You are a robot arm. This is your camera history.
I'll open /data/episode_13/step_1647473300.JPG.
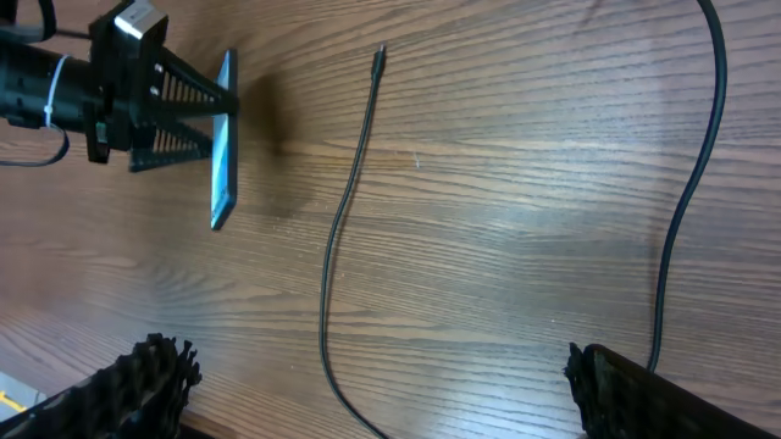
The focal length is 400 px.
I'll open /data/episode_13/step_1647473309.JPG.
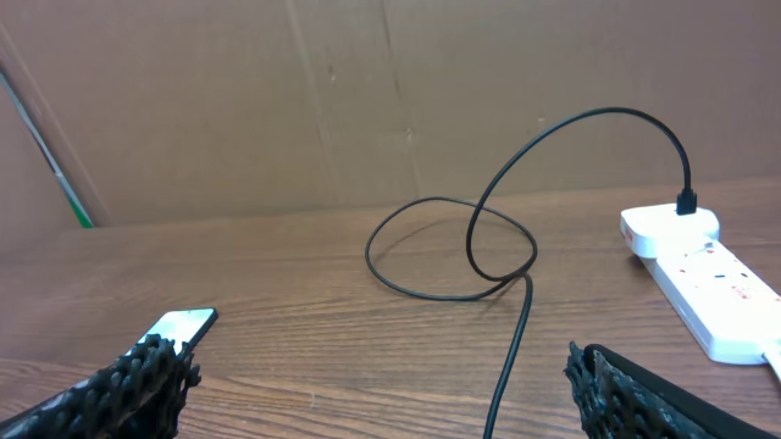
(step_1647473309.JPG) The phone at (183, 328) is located 43 centimeters from the end effector's fingertips.
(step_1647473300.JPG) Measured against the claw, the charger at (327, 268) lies left.
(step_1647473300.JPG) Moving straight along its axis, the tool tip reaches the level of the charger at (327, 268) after 27 centimeters.
